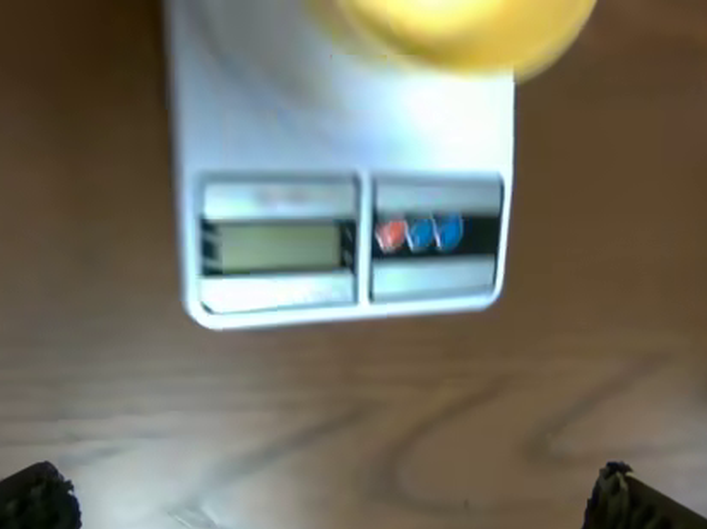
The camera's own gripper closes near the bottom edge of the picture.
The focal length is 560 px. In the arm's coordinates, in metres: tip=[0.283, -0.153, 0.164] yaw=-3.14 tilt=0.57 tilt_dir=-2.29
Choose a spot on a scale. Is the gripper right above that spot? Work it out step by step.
Scale: pixel (297, 103)
Where the gripper would land: (191, 370)
Offset right in the picture ~ 0.036 m
Offset up in the picture ~ 0.111 m
Picture right, in the arm's axes = (cos(yaw), sin(yaw)) = (cos(-3.14), sin(-3.14)) = (-1.000, -0.002)
Picture up, in the arm's axes = (-sin(yaw), cos(yaw)) = (0.002, -1.000)
Move = offset right * picture right + offset up * picture up = 0.036 * (-1.000, -0.002) + 0.111 * (0.002, -1.000) = (-0.036, -0.111) m
Goal = tip + move = (0.283, -0.153) + (-0.036, -0.111) = (0.247, -0.264) m
Distance to move = sqrt((-0.036)**2 + (-0.111)**2) = 0.117 m
Lined up (within 0.02 m)? 0.117 >= 0.02, so no
